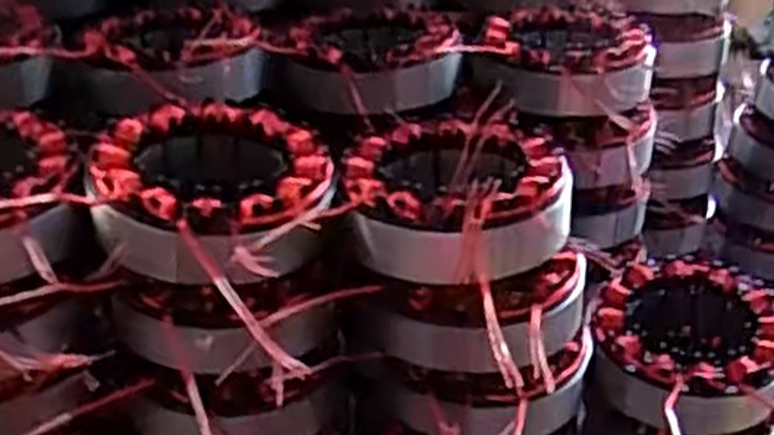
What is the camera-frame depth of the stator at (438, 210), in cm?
38.9
